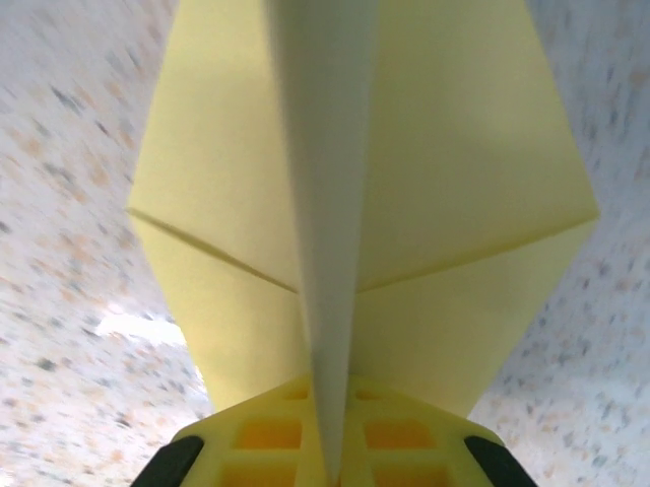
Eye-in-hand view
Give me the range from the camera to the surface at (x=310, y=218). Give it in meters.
Maybe 0.09 meters.
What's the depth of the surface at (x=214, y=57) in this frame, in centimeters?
It's roughly 8 centimeters from the lens.
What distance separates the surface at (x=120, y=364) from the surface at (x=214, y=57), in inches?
They're about 3 inches apart.
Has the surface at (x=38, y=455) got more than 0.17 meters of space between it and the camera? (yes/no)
No
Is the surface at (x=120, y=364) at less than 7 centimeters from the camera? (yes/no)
No
